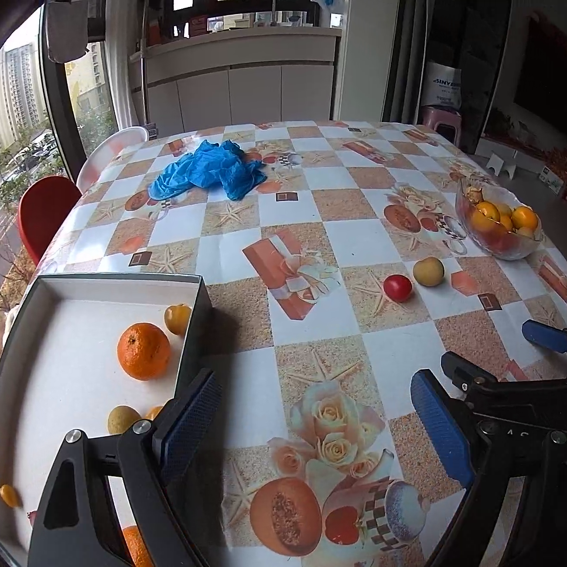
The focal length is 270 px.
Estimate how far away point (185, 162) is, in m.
0.314
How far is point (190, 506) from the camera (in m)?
0.114
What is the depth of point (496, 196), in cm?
28.5
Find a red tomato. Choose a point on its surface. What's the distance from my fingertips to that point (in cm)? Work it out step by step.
Where the fingertips would meet: at (315, 368), depth ≈ 13.1 cm
Red tomato: at (396, 286), depth ≈ 20.4 cm
Ahead = object depth − fingertip depth = 20.4 − 13.1 = 7.3 cm
Right of the fingertips ≈ 6.3 cm
Down from the fingertips ≈ -4.4 cm
Distance = √(ahead² + right² + down²) = √(7.3² + 6.3² + (-4.4)²) = 10.6 cm
